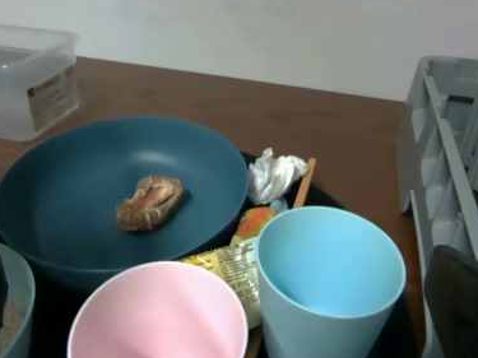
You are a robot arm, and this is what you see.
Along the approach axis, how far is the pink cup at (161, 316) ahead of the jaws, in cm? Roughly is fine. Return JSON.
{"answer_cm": 8}

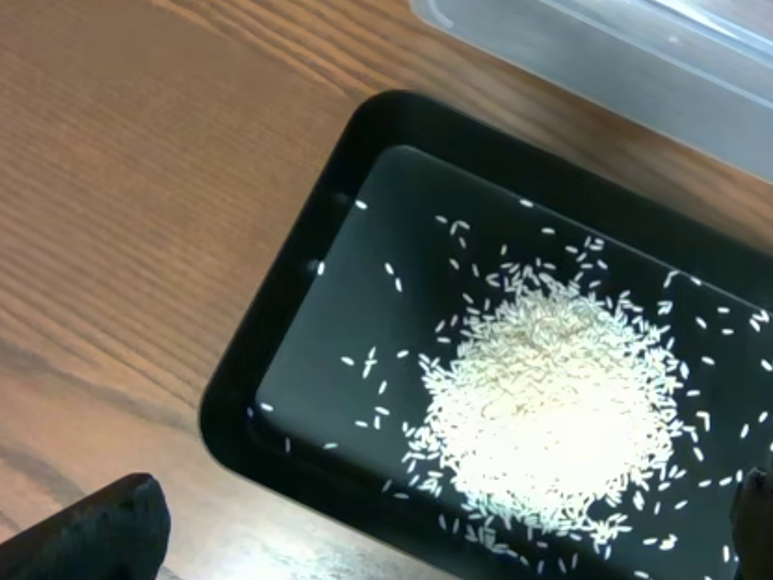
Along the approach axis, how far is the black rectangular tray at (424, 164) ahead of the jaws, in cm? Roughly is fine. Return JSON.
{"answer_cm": 24}

